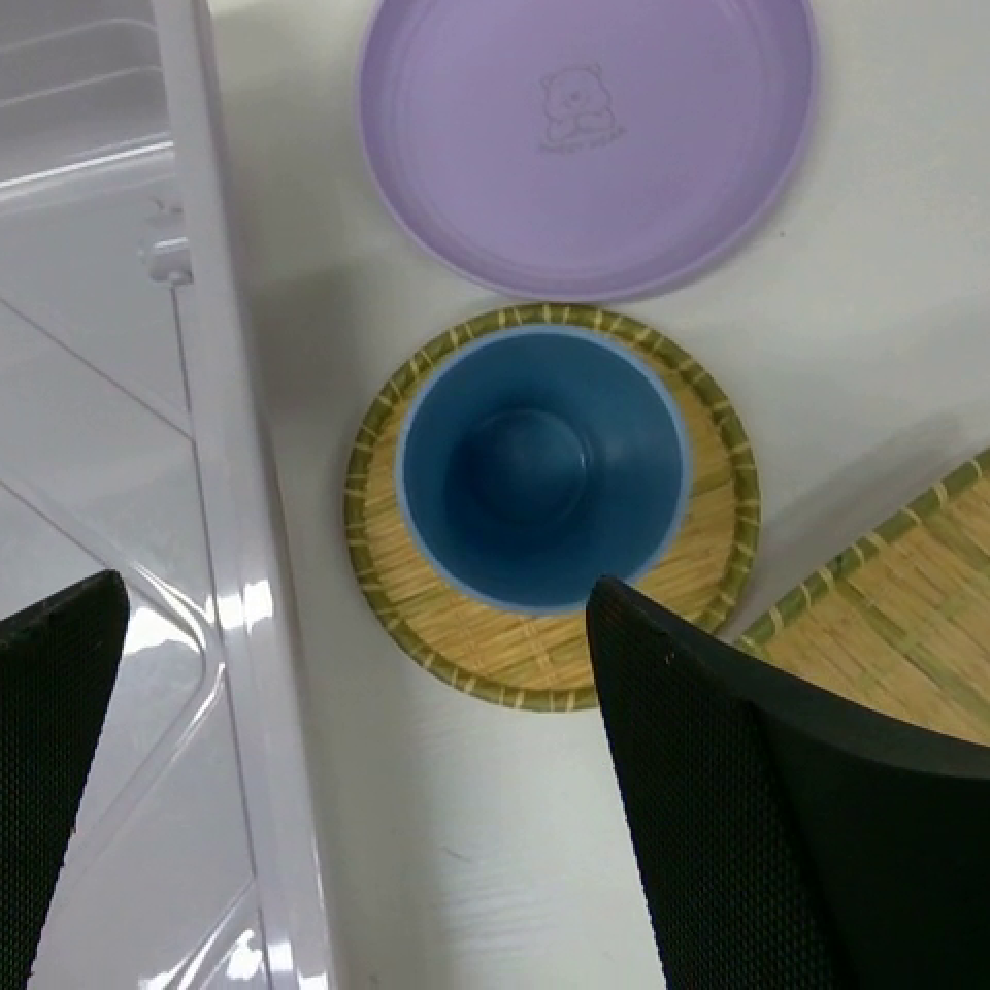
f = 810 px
<question>Which direction, right or left, would a robot push the blue cup to get it to the round yellow woven plate near x=698, y=557?</question>
<answer>Right</answer>
<question>Which direction should the gripper move sideways to give the lavender plate near x=588, y=135 a wide berth?</question>
<answer>Left</answer>
<question>When the lavender plate near x=588, y=135 is moved to the blue cup, is the motion up or down in the image?</question>
<answer>Down</answer>
<question>is the lavender plate near x=588, y=135 down or up from the round yellow woven plate near x=698, y=557 in the frame</question>
<answer>Up</answer>
